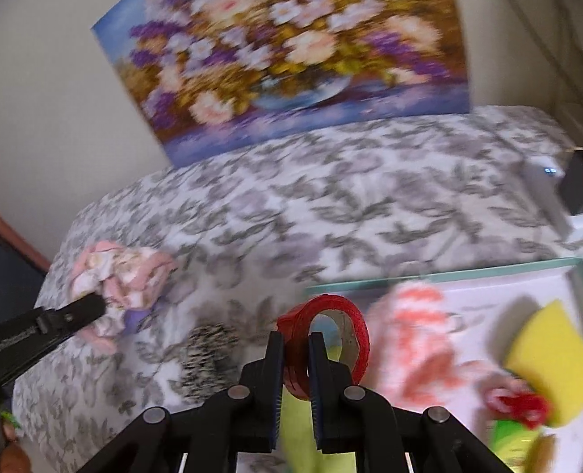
From where the picture was taken, the spot at (240, 223) is about 36.5 centimeters away.
The spot at (429, 424) and the spot at (414, 165) sit about 32.6 centimeters from each other.
Of the spot at (355, 145) and the spot at (414, 393), the lower depth value goes to the spot at (414, 393).
In this image, the depth of the spot at (414, 165) is roughly 32.2 centimeters.
The camera sees the spot at (470, 197) at a depth of 26.8 centimeters.
The distance from the camera to the spot at (163, 337) comes out to 29.7 centimeters.
The estimated depth of the spot at (429, 424) from the camera is 5.5 centimeters.
